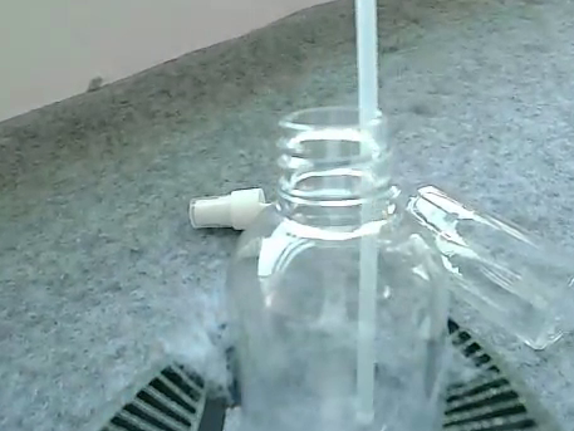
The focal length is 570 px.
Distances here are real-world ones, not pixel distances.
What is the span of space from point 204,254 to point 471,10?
1.323 feet

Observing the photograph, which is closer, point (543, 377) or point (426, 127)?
point (543, 377)

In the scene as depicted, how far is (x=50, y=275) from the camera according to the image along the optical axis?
0.30 metres

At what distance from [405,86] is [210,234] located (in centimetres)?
21.7

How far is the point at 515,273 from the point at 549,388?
6.7 centimetres

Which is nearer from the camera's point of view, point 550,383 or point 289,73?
point 550,383

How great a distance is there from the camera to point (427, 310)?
0.11 metres

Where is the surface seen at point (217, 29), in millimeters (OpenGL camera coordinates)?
(-64, 171, -534)

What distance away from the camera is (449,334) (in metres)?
0.11

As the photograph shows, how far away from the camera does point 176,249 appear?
1.030 feet

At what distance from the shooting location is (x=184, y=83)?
478 millimetres

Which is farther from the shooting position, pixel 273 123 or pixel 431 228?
pixel 273 123

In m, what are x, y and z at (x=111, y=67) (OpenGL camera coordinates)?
(-0.149, 0.125, -0.485)

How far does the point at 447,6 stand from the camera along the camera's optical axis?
578 mm

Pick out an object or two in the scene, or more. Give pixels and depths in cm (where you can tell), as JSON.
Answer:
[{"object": "thin white tube", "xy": [367, 98]}, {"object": "bottle", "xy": [334, 324], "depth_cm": 10.3}]

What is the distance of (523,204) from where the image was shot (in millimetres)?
327

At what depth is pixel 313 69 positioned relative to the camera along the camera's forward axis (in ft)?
1.58
